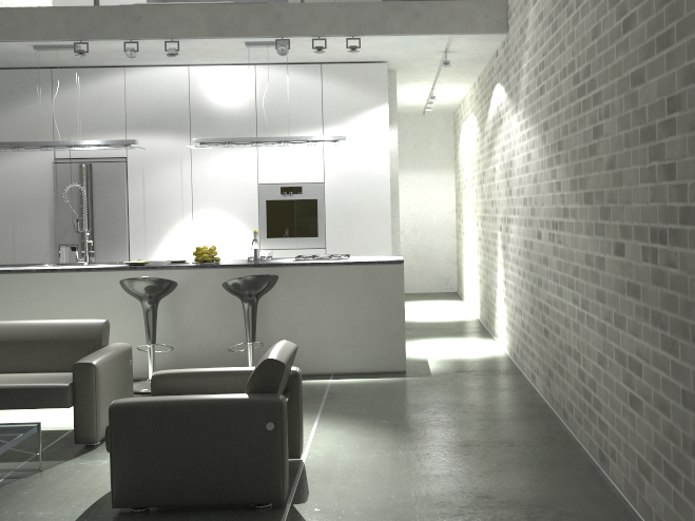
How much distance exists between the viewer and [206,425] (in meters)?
4.53

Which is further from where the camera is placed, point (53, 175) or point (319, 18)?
point (53, 175)

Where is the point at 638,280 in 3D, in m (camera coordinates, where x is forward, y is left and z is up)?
(4.14, -1.31, -0.09)

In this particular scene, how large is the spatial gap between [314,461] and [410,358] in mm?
3635

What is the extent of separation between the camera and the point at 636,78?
4068mm

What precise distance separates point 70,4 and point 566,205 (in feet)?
28.0

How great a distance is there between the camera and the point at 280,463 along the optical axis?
4.54m

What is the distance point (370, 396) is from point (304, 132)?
371 centimetres

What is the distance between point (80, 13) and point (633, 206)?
5996 millimetres

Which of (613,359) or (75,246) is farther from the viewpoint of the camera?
(75,246)

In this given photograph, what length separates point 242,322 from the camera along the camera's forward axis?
8.18 metres

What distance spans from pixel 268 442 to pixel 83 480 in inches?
50.6

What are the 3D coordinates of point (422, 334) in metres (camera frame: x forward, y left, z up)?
(10.54, -0.85, -0.84)

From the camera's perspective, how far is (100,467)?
17.9 feet

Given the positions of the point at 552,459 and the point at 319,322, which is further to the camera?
the point at 319,322

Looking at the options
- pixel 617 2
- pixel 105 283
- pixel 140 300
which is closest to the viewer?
pixel 617 2

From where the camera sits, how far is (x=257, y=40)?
862 cm

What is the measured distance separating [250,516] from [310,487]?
0.49 meters

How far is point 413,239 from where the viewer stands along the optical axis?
15.7 m

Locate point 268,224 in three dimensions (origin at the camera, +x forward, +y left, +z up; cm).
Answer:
(1002, 83, 39)

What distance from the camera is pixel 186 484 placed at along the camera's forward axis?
179 inches

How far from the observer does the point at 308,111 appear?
994cm

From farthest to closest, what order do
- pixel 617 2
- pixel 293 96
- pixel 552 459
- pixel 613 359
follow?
pixel 293 96 → pixel 552 459 → pixel 613 359 → pixel 617 2
